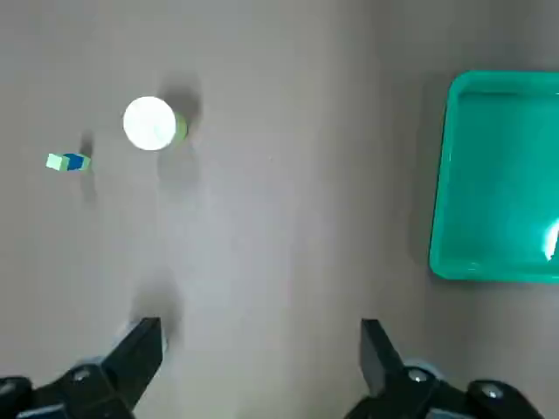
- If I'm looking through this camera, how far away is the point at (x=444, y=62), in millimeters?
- 517 millimeters.
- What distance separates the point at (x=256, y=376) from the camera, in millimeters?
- 619 millimeters.
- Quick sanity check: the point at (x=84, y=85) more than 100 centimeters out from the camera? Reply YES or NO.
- NO.
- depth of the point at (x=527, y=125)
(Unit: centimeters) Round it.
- 54 centimeters.
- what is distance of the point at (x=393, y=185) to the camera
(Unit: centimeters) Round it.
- 55 centimeters.
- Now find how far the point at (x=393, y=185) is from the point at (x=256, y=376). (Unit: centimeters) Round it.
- 42 centimeters.
